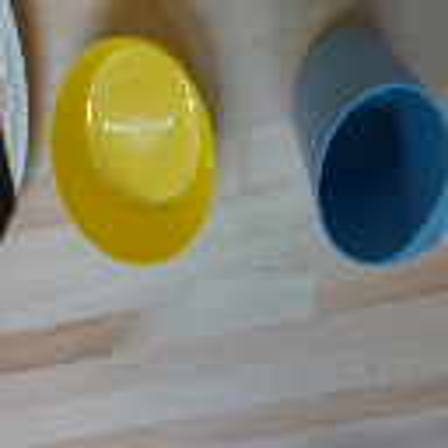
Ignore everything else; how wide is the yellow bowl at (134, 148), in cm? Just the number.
11.9
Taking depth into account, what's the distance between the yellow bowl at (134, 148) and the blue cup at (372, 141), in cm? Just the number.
19.2
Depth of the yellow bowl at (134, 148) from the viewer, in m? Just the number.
0.353
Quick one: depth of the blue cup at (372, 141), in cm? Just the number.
34.8
